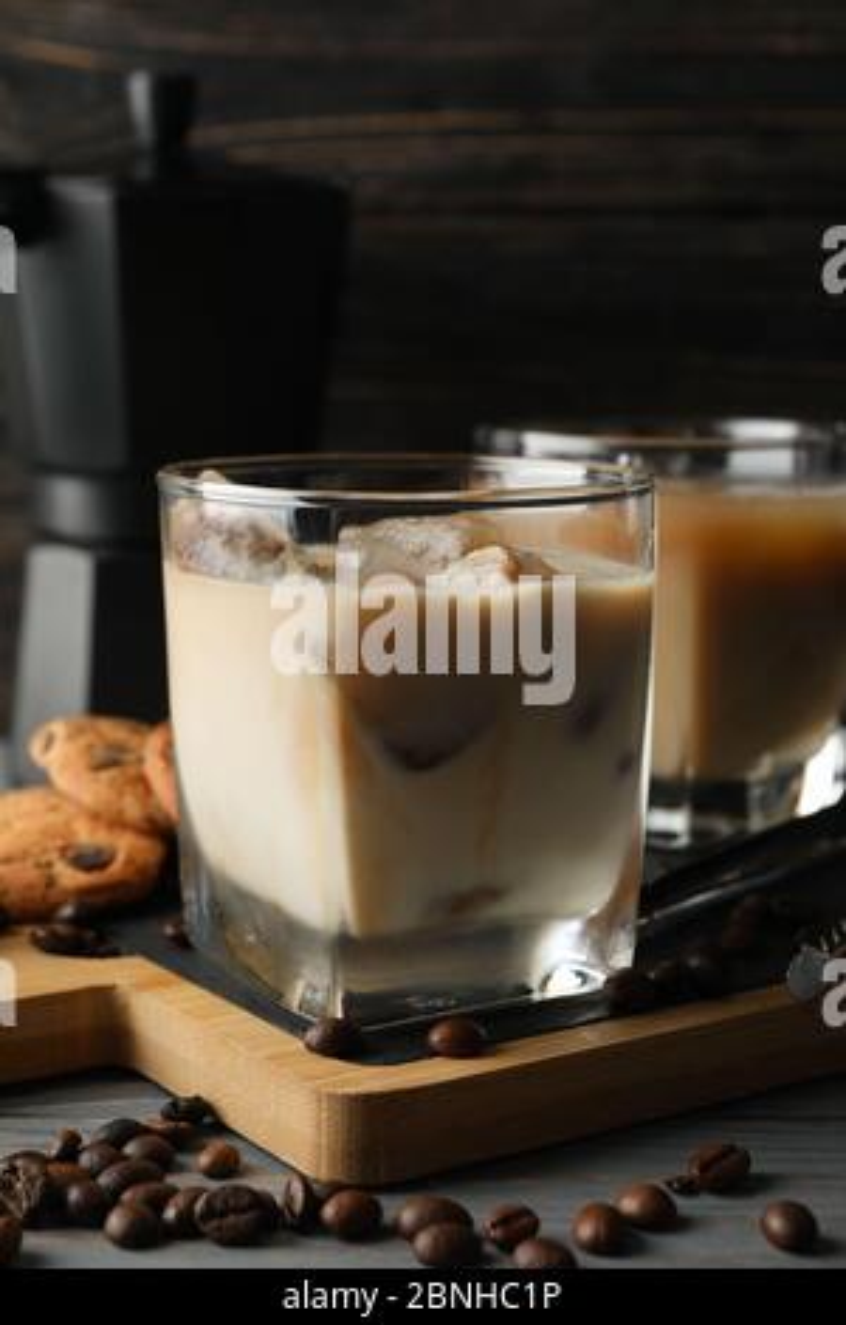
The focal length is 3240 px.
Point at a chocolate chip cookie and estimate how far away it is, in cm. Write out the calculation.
Position in the image: (100, 768)
Opposite edges: (46, 723), (170, 824)
Size in the image = √((170 − 46)² + (824 − 723)²) = 160 px
Real size ≈ 3.3 cm
Distance = focal length × real size ÷ size in the image = 3240 × 3.3 ÷ 160 = 66.8 cm
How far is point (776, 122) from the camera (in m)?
0.800
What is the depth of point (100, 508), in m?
0.744
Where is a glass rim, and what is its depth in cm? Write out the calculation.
Position in the image: (404, 497)
Opposite edges: (156, 480), (652, 486)
Size in the image = √((652 − 156)² + (486 − 480)²) = 496 px
Real size ≈ 8.5 cm
Distance = focal length × real size ÷ size in the image = 3240 × 8.5 ÷ 496 = 55.5 cm
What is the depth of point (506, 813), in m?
0.546
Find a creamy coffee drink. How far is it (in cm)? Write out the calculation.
Position in the image: (407, 754)
Opposite edges: (176, 506), (604, 968)
Size in the image = √((604 − 176)² + (968 − 506)²) = 630 px
Real size ≈ 10.6 cm
Distance = focal length × real size ÷ size in the image = 3240 × 10.6 ÷ 630 = 54.5 cm
